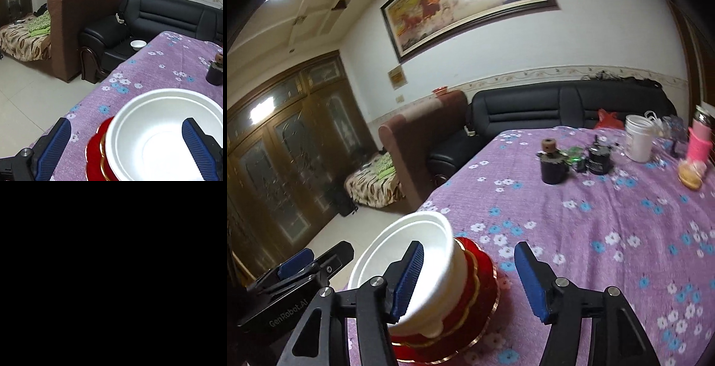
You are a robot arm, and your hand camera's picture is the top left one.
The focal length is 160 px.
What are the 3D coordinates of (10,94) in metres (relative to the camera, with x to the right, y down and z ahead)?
(-1.133, 0.071, 1.476)

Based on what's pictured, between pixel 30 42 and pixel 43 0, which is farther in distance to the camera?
pixel 43 0

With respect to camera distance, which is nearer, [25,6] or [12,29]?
[12,29]

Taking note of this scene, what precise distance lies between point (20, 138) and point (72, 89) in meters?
0.71

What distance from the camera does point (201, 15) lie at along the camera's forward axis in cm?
119.0

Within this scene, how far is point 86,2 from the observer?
1215 millimetres

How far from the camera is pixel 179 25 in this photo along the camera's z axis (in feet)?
4.35

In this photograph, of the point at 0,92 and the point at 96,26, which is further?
the point at 0,92

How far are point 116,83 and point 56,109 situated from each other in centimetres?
109.7

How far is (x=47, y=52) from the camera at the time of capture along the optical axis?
1.43 m

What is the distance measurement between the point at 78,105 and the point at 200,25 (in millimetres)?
1424

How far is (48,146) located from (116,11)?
5.980 ft

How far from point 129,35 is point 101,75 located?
50.4cm

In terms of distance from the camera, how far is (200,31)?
123.2cm

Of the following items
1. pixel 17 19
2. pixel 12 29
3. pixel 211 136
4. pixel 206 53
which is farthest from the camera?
pixel 17 19

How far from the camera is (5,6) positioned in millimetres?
2085

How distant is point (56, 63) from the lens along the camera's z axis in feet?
4.84

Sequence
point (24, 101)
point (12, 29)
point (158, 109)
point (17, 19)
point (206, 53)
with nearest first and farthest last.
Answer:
point (158, 109) < point (206, 53) < point (24, 101) < point (12, 29) < point (17, 19)

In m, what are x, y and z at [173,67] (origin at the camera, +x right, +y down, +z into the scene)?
(0.197, -0.071, 0.468)

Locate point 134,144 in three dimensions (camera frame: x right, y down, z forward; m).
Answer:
(0.030, 0.075, 0.204)

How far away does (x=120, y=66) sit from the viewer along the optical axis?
1.489 feet

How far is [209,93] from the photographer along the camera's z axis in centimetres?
37.5

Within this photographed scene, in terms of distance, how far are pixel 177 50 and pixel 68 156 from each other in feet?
1.74
